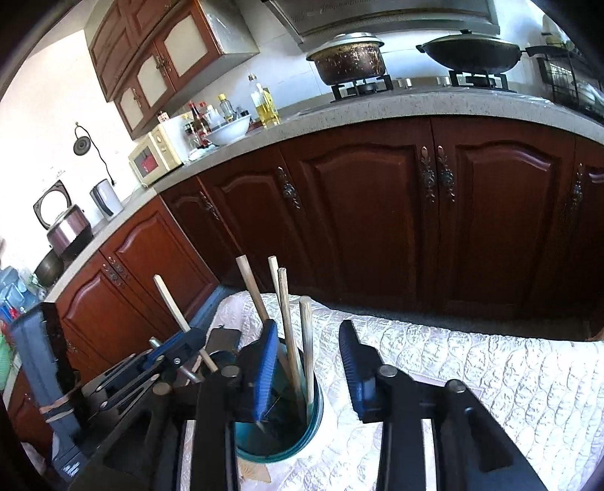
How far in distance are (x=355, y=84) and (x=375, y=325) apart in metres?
0.685

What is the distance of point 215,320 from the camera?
1.459ft

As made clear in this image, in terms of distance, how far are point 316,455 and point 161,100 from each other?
4.988ft

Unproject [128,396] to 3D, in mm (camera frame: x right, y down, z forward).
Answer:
(-113, 83, 100)

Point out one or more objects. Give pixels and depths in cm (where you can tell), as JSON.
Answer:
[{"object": "cup", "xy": [315, 412], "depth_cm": 16.5}, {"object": "chopstick", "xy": [307, 344]}]

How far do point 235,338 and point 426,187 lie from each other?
52.9cm

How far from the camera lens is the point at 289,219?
75.6 centimetres

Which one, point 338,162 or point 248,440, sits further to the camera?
point 338,162

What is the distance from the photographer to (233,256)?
1073mm

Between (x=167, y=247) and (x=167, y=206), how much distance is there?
0.693 feet

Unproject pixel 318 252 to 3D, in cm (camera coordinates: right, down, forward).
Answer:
(5.0, -5.6, 81.1)

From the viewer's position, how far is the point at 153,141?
0.939m

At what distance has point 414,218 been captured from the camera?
55.6cm

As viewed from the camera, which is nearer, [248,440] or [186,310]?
[248,440]

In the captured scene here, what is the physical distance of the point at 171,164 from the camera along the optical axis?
1039 mm

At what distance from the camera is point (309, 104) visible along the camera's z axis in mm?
877

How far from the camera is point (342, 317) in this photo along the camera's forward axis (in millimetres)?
309
